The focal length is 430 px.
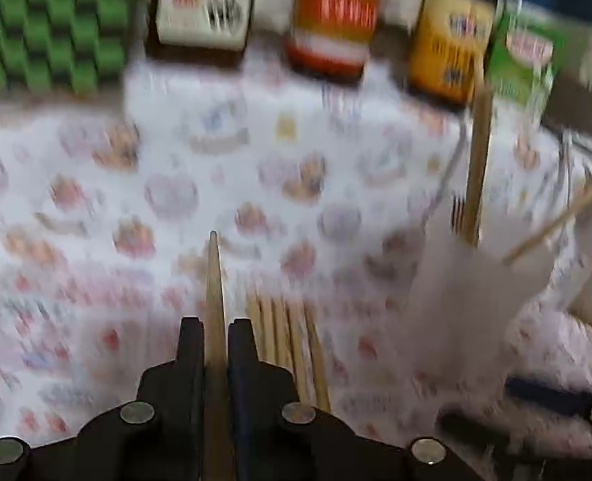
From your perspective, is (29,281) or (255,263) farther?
(255,263)

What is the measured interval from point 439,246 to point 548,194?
0.230 m

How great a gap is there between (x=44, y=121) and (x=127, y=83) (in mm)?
57

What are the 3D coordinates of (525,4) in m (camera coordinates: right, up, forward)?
(0.243, 0.223, 0.331)

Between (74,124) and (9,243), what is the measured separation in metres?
0.109

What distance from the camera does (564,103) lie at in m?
0.445

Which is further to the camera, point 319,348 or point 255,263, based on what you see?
point 255,263

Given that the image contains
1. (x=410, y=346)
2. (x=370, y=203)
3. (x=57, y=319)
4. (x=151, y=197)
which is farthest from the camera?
(x=370, y=203)

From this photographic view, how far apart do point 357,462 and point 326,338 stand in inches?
8.96

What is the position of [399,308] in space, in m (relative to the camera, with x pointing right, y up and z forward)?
(0.088, -0.056, 0.344)

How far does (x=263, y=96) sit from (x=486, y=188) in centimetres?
22.2

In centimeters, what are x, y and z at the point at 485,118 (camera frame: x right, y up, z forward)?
(8.2, 4.9, 16.1)

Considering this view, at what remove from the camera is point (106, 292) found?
0.899ft

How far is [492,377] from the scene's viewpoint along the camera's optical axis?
0.974 feet

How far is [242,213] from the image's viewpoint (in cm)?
30.3

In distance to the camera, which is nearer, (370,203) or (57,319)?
(57,319)

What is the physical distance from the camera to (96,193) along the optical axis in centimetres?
25.8

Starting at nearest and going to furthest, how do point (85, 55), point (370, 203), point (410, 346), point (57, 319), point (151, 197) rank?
point (85, 55) → point (57, 319) → point (151, 197) → point (410, 346) → point (370, 203)

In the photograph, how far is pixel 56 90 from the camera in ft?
0.685

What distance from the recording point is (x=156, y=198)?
27.5 cm

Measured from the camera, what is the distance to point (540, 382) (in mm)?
218

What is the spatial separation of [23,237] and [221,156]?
155mm

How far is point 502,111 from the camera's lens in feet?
1.143
